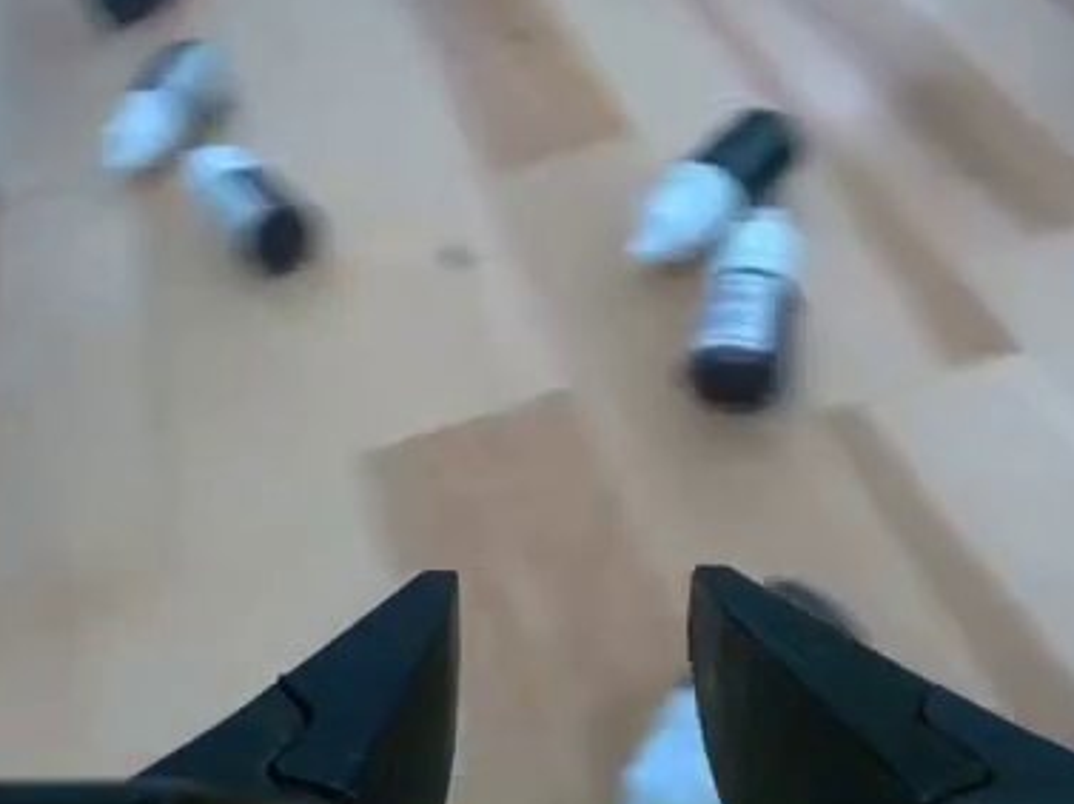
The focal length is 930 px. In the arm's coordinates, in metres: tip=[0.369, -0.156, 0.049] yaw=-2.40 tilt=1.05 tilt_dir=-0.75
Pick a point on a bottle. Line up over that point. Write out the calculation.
Bottle: pixel (676, 776)
Spot straight below the gripper: (605, 774)
Offset right in the image: about 0.011 m
Offset up in the image: about -0.006 m
Image right, in the arm's axes = (cos(yaw), sin(yaw)) = (cos(-2.40), sin(-2.40)) = (-0.737, -0.675)
Image up, in the arm's axes = (-sin(yaw), cos(yaw)) = (0.675, -0.737)
Move = offset right * image right + offset up * image up = 0.011 * (-0.737, -0.675) + (-0.006) * (0.675, -0.737) = (-0.012, -0.003) m
New position = tip + move = (0.369, -0.156) + (-0.012, -0.003) = (0.357, -0.159) m
Length of the move = sqrt((-0.012)^2 + (-0.003)^2) = 0.012 m
Lined up before the move (within 0.02 m)? 0.012 < 0.02, so yes
